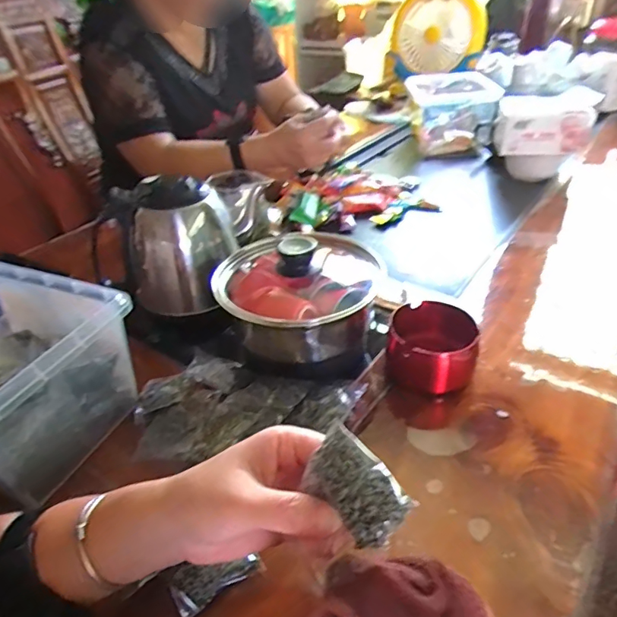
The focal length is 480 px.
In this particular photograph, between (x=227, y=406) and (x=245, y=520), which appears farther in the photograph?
(x=227, y=406)

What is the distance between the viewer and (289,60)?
2178mm

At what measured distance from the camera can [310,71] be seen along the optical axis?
2.220m

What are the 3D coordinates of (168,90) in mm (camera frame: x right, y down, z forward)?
(-272, -422, 938)

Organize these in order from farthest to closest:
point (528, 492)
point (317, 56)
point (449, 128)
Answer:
point (317, 56), point (449, 128), point (528, 492)

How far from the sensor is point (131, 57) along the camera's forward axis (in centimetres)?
84.6

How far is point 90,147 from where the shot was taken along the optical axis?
125.5cm

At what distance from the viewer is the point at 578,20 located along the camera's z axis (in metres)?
1.798

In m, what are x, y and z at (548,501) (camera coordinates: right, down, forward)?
(0.178, 0.143, 0.359)

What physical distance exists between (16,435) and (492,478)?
0.357m

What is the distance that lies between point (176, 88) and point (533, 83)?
2.488 ft

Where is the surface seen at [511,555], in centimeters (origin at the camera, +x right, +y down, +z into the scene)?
(13.8, 16.8, 33.0)

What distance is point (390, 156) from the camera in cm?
103.5

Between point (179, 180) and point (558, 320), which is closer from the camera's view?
point (179, 180)

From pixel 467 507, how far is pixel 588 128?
707 mm

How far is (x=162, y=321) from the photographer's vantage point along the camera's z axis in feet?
1.814

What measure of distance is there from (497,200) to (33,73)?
3.492ft

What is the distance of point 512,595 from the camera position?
309 mm

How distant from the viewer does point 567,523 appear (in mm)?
345

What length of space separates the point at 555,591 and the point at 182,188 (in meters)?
0.476

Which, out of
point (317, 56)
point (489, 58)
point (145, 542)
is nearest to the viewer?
point (145, 542)

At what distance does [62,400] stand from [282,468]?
8.39 inches

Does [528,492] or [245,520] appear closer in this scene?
[245,520]
